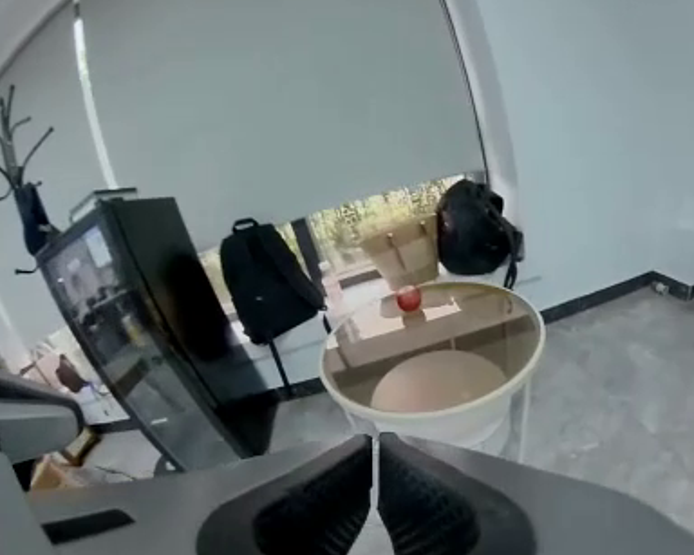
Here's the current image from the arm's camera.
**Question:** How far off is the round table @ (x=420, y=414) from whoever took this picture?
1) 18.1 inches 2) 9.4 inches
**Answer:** 1)

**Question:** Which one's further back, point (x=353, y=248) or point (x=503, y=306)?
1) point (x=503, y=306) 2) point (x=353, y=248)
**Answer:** 2)

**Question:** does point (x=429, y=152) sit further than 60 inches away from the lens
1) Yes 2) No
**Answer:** 2)

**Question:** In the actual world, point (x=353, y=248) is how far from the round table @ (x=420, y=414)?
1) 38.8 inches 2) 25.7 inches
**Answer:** 1)

